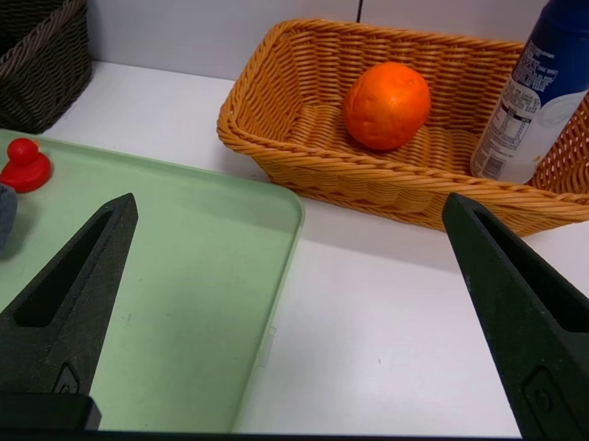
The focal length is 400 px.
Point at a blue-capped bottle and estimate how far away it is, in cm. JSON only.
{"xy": [582, 25], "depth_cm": 23.1}
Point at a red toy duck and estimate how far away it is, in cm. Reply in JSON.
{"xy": [26, 172], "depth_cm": 38.3}
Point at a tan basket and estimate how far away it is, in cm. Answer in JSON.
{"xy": [279, 118], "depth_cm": 39.9}
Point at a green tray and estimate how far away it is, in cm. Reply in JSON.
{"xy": [216, 234], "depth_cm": 34.9}
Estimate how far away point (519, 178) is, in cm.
32.7
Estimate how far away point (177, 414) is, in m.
0.263
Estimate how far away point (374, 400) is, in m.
0.263
